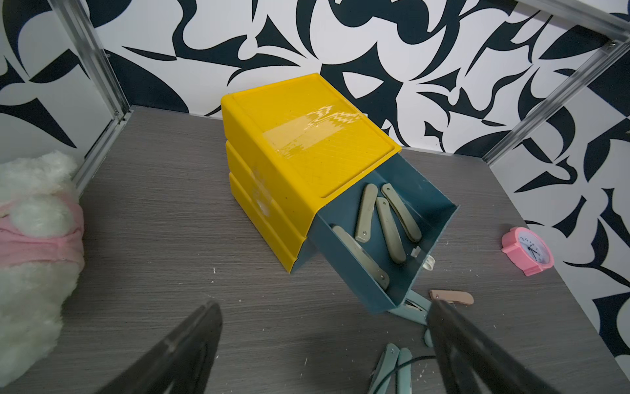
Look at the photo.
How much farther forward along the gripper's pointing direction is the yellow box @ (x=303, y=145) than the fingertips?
0.217 m.
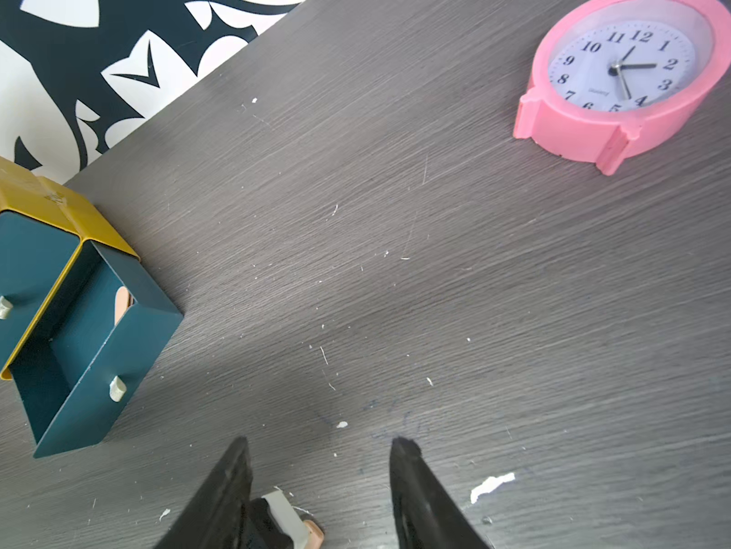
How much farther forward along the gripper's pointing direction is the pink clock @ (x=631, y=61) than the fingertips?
0.182 m.
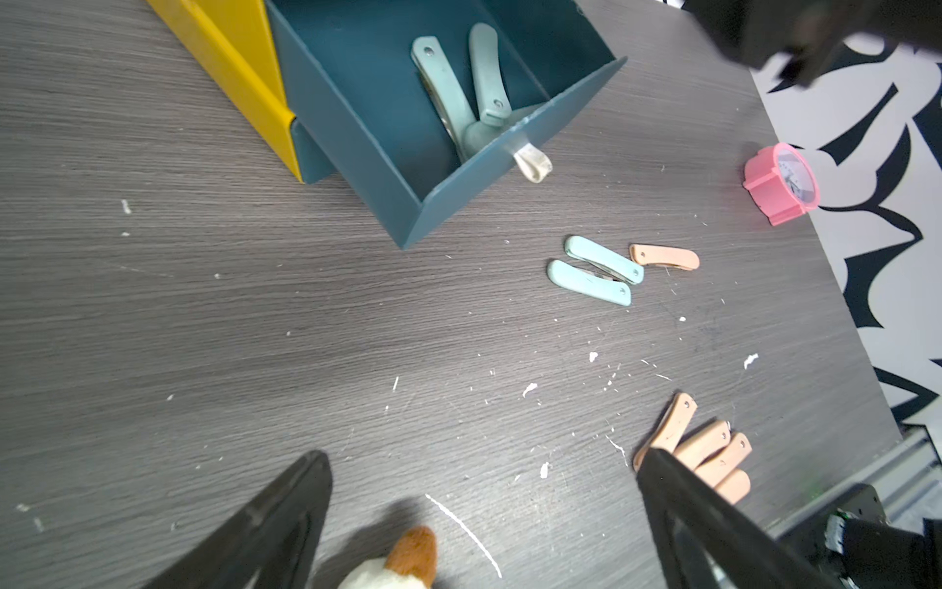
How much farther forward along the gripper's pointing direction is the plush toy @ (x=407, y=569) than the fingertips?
0.037 m.
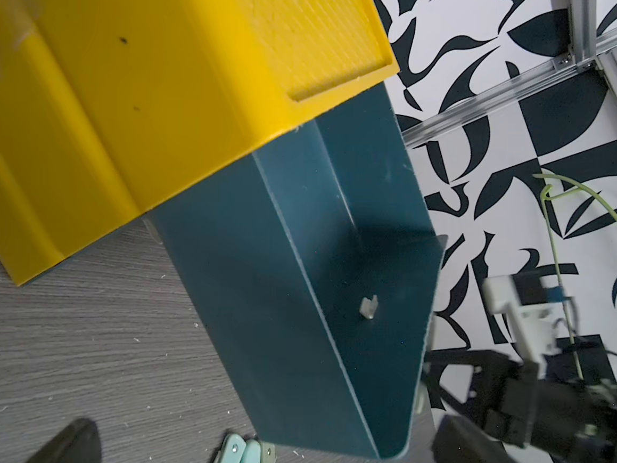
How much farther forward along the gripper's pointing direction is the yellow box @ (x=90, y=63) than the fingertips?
0.073 m.
